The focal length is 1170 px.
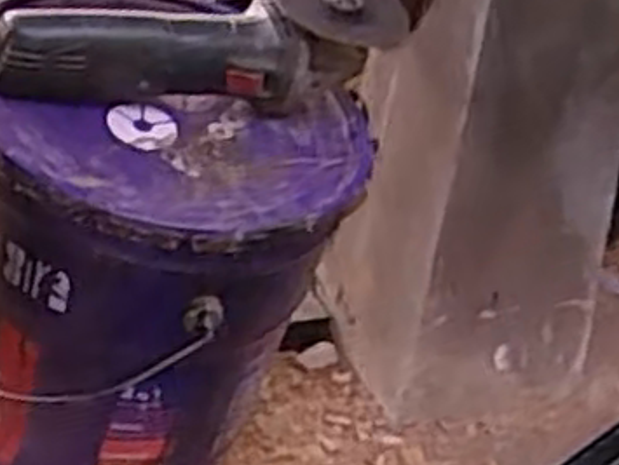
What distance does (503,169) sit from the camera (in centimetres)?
103.4

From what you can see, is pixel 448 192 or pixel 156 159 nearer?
pixel 156 159

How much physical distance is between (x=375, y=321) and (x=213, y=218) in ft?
1.45

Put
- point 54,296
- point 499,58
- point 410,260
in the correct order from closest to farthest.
point 54,296 < point 499,58 < point 410,260

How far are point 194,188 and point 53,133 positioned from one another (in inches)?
3.93

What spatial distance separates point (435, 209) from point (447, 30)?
15.6cm

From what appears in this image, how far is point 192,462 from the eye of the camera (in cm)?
87.9

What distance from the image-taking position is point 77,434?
2.695 feet

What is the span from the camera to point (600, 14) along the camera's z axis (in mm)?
971

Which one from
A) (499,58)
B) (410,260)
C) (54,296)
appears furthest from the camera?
(410,260)

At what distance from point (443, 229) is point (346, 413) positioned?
21.9 cm

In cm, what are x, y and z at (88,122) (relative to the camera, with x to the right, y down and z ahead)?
(-14.9, -7.4, 77.6)

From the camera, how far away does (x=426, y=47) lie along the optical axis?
1025 mm

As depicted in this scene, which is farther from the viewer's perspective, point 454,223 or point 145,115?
point 454,223

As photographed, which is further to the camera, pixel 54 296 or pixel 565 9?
pixel 565 9

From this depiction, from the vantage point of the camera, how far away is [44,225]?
2.379ft

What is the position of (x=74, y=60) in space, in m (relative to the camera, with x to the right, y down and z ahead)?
(-0.157, -0.115, 0.767)

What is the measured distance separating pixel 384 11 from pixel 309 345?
459mm

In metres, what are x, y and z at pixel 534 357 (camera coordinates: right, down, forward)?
(0.212, 0.119, 1.130)

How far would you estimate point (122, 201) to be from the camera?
721mm

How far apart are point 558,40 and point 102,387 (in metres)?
0.47

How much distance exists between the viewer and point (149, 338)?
2.518ft

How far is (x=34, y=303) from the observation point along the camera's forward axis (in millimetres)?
776
